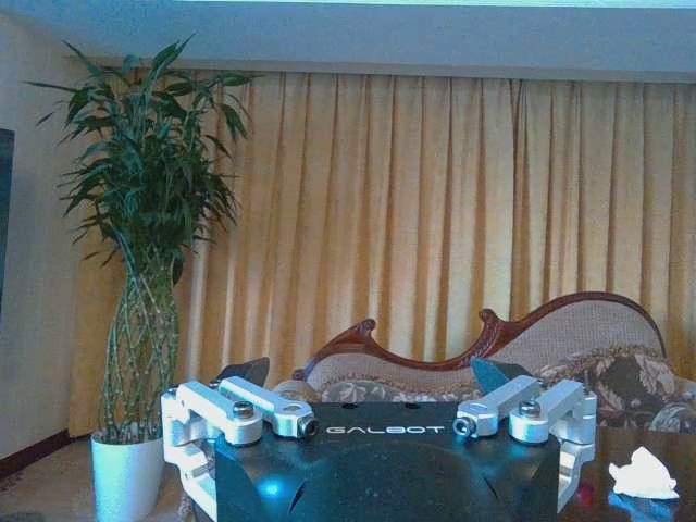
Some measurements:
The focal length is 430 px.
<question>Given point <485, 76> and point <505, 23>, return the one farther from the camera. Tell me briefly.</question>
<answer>Point <485, 76>, by depth.</answer>
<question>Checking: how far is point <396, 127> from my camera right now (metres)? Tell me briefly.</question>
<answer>Point <396, 127> sits about 2.61 m away.</answer>
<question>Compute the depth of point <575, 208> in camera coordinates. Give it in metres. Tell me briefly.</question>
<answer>About 2.56 m from the camera.</answer>
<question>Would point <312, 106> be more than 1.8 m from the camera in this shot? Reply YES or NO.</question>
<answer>YES</answer>
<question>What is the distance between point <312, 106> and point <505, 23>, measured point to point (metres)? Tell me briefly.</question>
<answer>It's about 1.18 m.</answer>
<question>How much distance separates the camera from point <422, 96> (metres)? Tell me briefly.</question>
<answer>It's roughly 2.61 m from the lens.</answer>
